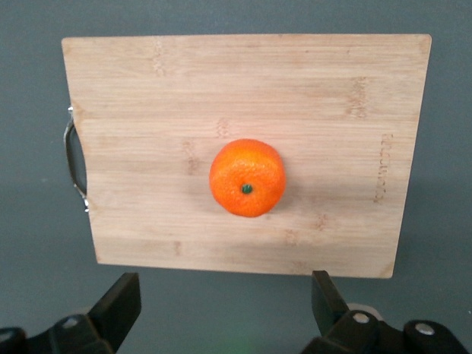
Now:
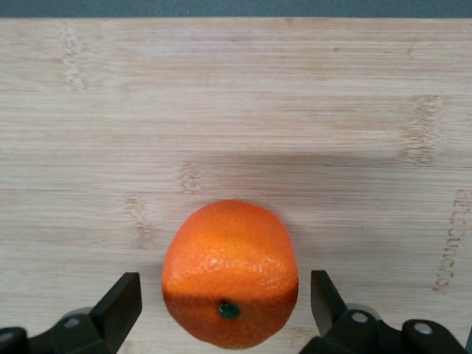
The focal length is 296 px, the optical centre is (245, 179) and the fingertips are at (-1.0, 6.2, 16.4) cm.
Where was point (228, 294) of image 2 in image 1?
[247, 179]
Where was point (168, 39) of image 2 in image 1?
[213, 46]
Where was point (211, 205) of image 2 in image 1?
[235, 141]
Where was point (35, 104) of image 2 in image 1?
[134, 84]
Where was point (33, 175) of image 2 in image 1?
[129, 127]
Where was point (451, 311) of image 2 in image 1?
[386, 217]
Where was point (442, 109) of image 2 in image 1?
[369, 85]
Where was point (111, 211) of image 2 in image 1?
[173, 150]
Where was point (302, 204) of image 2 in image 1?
[289, 144]
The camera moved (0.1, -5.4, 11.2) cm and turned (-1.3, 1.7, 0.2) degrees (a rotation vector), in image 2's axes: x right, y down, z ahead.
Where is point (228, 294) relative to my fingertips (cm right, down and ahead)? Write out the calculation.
In image 1: (247, 179)
Lens distortion: small
With the camera's turn undone = (247, 179) rotated by (1.3, -1.7, -0.2) degrees = (238, 172)
Parallax in y = 172 - 294 = -122 px
Pixels from centre = 172 - 179 = -7 px
Depth = (focal length * move down - pixels from centre * move ahead) / parallax = (296 * (-5.4) - (-7) * 11.2) / (-122) = (-1598.4 - (-78.4)) / (-122) = -1520 / (-122) = 12.5 cm
Right of the camera = (x - centre x) * depth / focal length = (228 - 245) * 12.5 / 296 = -0.7 cm
Down from the camera = (y - centre y) * depth / focal length = (294 - 179) * 12.5 / 296 = 4.9 cm
From the fingertips = (right, down, depth) - fingertips = (-0.7, 4.9, 12.5) - (-1.0, 6.2, 16.4) = (0.3, -1.3, -3.9) cm
Between the fingers? maybe
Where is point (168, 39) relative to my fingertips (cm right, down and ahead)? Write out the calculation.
In image 1: (213, 46)
Lens distortion: small
With the camera's turn undone = (213, 46) rotated by (1.3, -1.7, -0.2) degrees = (203, 37)
Parallax in x = 203 - 168 = 35 px
Pixels from centre = 203 - 245 = -42 px
Depth = (focal length * move right - pixels from centre * move ahead) / parallax = (296 * 0.1 - (-42) * 11.2) / 35 = (29.6 - (-470.4)) / 35 = 500 / 35 = 14.3 cm
Right of the camera: about -3.8 cm
Down from the camera: about -6.9 cm
From the fingertips = (right, down, depth) - fingertips = (-3.8, -6.9, 14.3) - (-1.0, 6.2, 16.4) = (-2.8, -13.1, -2.1) cm
Between the fingers? no
